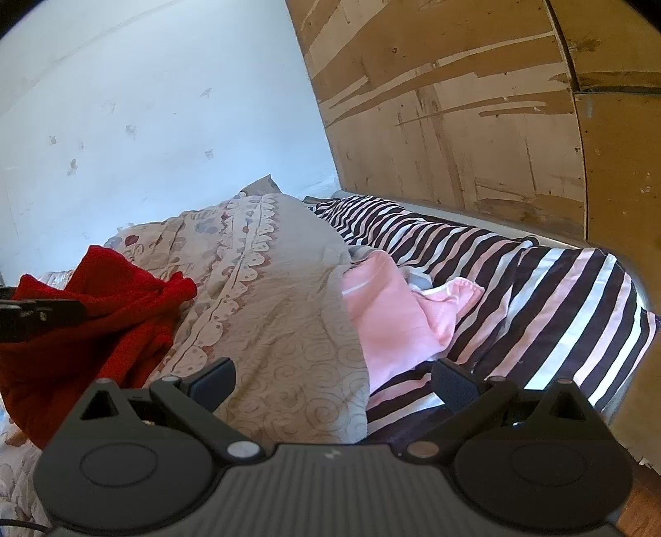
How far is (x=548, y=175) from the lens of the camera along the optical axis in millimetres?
430

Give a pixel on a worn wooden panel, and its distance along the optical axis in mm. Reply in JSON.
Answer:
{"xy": [474, 123], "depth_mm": 551}

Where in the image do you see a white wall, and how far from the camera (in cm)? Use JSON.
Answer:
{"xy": [144, 123], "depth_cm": 119.2}

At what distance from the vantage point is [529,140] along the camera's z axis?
17.11 inches

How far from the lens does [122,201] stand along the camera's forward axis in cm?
129.0

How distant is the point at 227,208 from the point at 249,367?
0.663 meters

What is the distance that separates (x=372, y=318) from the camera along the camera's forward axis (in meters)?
0.251

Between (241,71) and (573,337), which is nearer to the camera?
(573,337)

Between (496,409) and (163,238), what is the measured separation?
2.624ft

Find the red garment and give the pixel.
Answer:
[103,313]

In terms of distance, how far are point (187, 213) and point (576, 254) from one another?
36.26 inches

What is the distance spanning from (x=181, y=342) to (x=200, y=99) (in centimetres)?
149.9

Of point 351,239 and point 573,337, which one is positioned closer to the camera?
point 573,337

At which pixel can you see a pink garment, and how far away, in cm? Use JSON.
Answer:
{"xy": [388, 313], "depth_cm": 25.4}

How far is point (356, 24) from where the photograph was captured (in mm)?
738

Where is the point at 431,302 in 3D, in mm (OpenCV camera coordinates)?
(87, 14, 266)

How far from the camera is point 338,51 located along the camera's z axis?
0.935 metres

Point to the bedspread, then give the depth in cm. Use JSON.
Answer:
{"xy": [281, 298], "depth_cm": 32.1}

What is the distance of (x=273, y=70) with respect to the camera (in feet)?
4.245

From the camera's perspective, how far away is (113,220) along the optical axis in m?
1.305

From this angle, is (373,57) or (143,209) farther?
(143,209)

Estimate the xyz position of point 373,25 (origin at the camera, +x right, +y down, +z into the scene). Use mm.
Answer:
(118, -794, 667)
